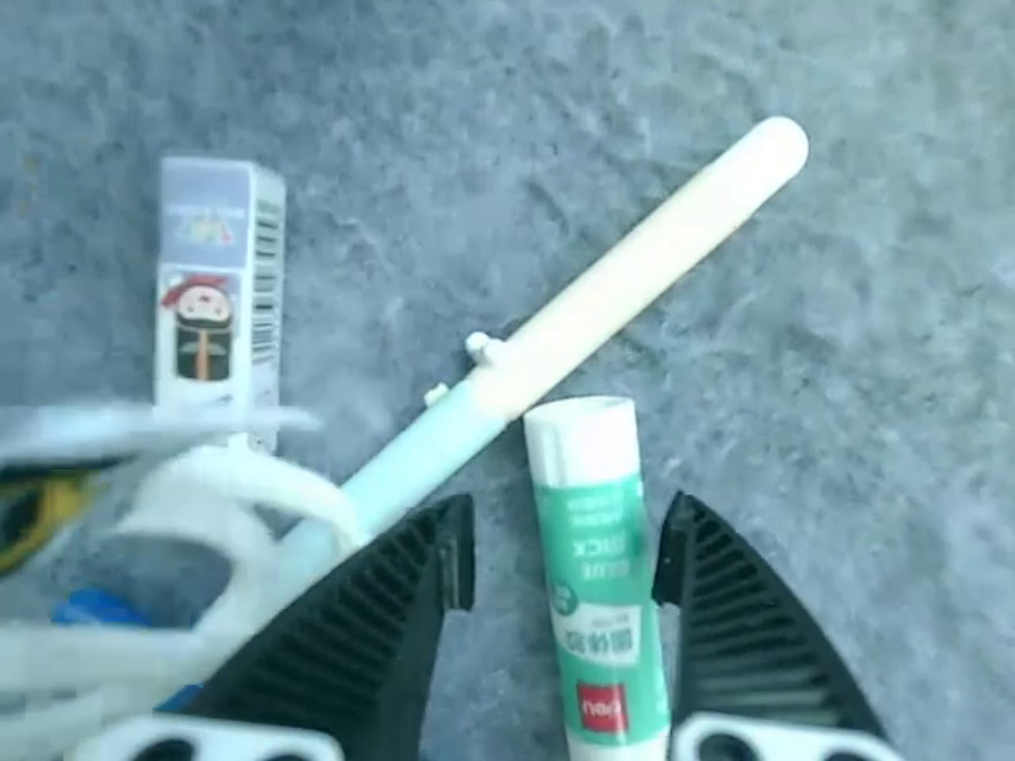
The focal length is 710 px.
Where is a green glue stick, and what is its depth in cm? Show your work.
Pixel: (595, 547)
Edge pixels: (547, 587), (651, 575)
Span in pixels = sqrt((651 - 547)^2 + (587 - 575)^2) = 105 px
Real span: about 1.8 cm
Depth = focal length * real span / span in pixels = 710 * 1.8 / 105 = 12.2 cm
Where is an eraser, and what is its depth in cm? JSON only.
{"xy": [218, 294], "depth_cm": 11.9}
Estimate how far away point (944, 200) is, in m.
0.132
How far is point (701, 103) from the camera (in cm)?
13.0
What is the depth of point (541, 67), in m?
0.130
